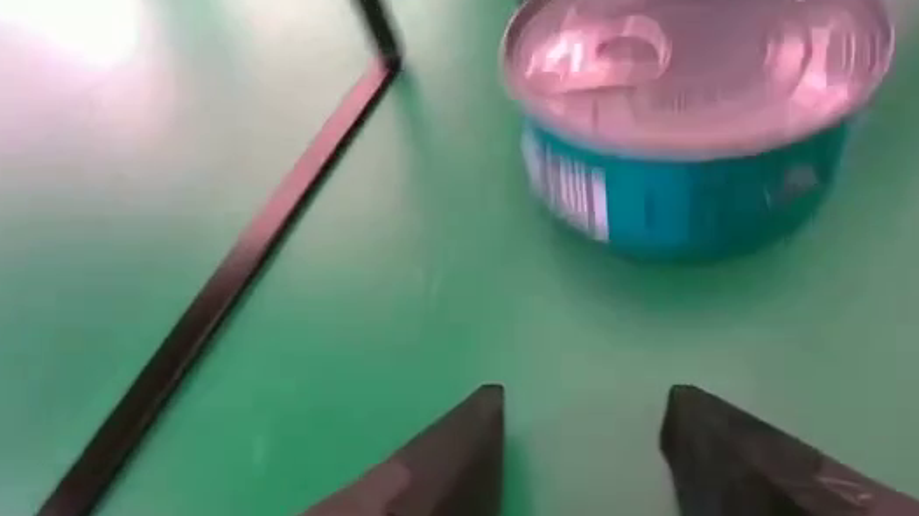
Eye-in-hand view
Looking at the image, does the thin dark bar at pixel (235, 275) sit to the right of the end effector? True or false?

false

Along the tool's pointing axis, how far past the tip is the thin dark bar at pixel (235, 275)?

~0.044 m

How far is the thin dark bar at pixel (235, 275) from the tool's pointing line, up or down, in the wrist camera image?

0.013 m up

